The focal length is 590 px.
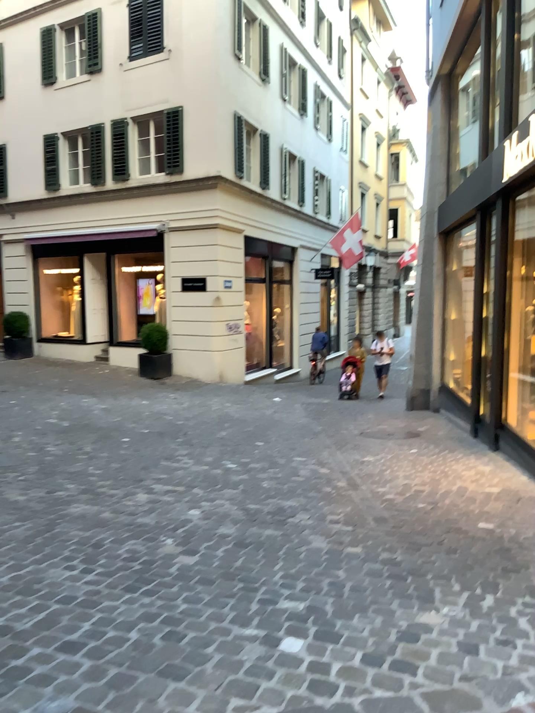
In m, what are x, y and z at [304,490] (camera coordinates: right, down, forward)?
(0.28, 1.07, 4.48)

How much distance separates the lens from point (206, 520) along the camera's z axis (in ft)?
11.8

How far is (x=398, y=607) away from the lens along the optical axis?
2.45 meters

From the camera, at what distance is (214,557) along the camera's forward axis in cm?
297

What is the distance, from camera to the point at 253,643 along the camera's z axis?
2.14 meters

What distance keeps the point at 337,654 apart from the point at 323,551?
3.32ft

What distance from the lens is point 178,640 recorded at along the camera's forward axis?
2156 mm

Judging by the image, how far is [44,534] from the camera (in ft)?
10.7

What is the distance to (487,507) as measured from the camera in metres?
4.09

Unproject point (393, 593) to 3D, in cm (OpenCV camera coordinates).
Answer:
(55, 107, 259)

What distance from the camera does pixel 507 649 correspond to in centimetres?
213

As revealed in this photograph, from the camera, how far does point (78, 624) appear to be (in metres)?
2.26

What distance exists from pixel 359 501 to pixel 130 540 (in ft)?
5.58

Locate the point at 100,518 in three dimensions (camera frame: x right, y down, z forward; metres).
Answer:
(-1.00, 1.03, 3.59)
